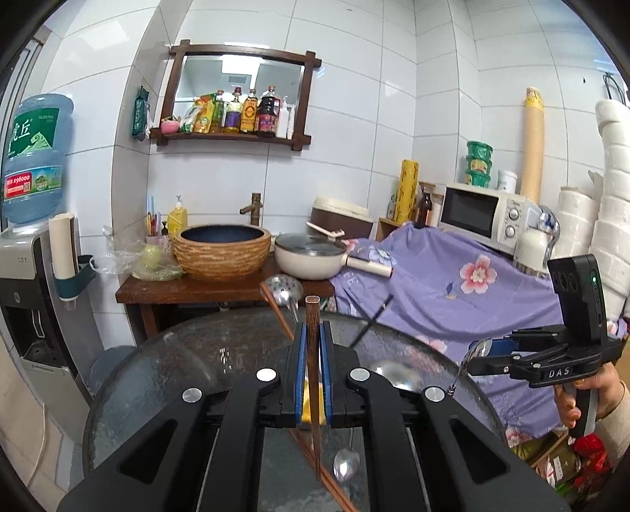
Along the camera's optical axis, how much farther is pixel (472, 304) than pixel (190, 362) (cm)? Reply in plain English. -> Pixel (472, 304) sits 31.8 centimeters further back.
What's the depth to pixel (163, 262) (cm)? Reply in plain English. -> 75.3 centimeters from the camera.
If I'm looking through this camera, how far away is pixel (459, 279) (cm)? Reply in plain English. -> Roughly 84.1 centimeters from the viewpoint.
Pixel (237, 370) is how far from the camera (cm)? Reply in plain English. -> I'd estimate 43.1 centimeters.
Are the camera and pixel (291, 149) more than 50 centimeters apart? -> Yep
